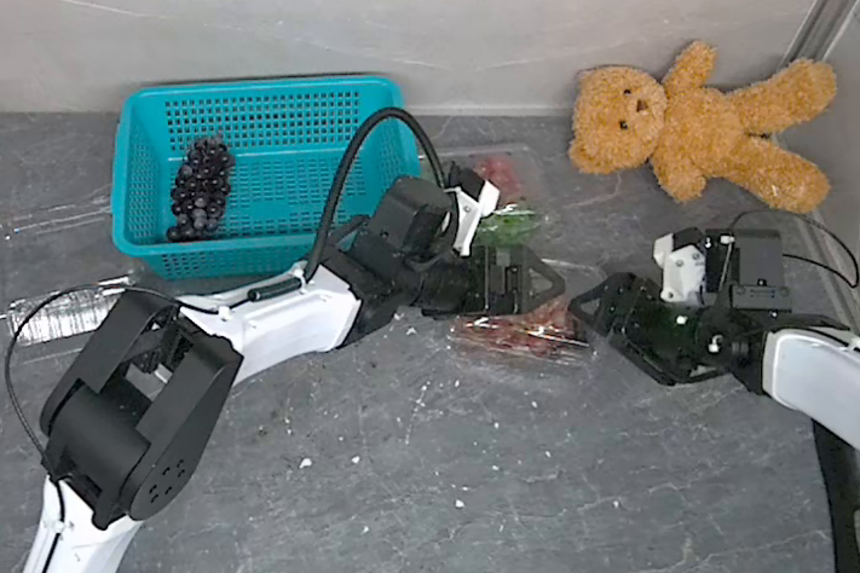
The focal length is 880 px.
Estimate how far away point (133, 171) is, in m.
1.063
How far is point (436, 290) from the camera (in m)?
0.828
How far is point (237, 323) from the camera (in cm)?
60.1
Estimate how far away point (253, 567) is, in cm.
85.0
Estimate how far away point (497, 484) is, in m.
0.902
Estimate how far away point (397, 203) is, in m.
0.767
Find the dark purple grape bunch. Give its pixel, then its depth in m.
(198, 190), 1.107 m
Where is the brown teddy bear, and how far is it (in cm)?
(682, 122), 112.7 cm
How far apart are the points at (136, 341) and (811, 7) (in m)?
0.997
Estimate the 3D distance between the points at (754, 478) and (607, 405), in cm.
15.7
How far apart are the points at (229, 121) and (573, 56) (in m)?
0.475
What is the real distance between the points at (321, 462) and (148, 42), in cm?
58.3
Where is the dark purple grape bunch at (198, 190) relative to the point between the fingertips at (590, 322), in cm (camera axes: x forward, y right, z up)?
16.0, -44.2, 14.2
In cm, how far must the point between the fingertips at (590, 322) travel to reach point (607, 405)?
9.7
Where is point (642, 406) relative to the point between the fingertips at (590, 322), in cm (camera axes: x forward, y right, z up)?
1.3, 6.1, -9.4
